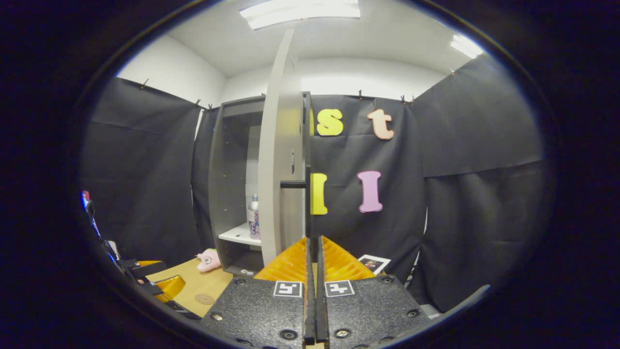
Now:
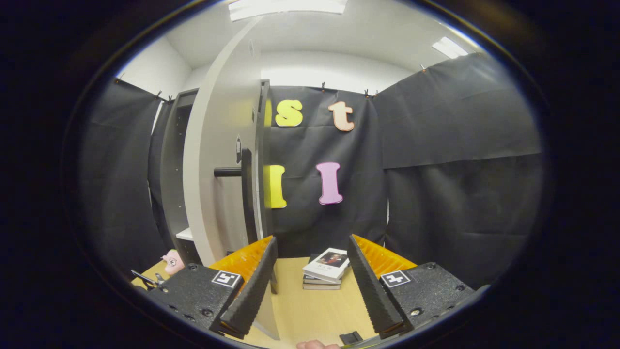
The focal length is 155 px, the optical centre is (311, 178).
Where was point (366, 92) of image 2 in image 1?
[402, 98]
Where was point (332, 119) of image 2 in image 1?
[371, 128]
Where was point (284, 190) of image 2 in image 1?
[326, 198]
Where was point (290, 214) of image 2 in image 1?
[331, 221]
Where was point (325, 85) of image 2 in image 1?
[362, 92]
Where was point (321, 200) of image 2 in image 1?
[362, 208]
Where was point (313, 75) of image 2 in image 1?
[349, 82]
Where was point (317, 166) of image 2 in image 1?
[359, 175]
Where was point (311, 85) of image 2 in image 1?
[348, 93]
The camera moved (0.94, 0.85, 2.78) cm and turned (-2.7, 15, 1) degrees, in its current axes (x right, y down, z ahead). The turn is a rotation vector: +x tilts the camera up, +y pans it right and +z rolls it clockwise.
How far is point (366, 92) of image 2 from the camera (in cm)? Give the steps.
Same point in image 1: (402, 98)
Lens distortion: too large to triangulate
Estimated depth ≈ 101.9 cm
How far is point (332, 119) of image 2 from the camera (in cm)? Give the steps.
Same point in image 1: (371, 128)
Lens distortion: too large to triangulate
Estimated depth ≈ 99.8 cm
